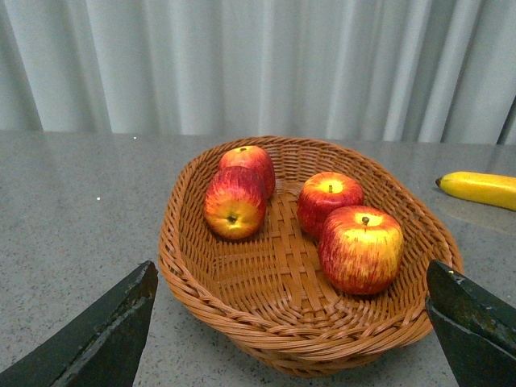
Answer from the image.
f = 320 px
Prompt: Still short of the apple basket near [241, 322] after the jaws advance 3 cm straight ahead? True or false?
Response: true

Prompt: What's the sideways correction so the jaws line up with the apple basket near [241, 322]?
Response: 18 mm to the left

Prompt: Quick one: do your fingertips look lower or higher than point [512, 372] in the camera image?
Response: higher

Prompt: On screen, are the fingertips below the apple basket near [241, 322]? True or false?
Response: false

